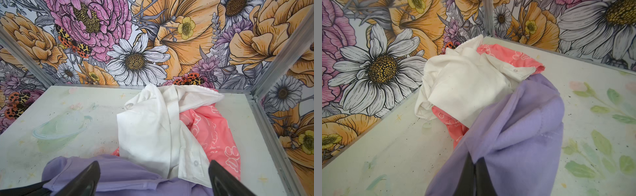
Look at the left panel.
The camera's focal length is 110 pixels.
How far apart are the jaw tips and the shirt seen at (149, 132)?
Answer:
about 18.1 cm
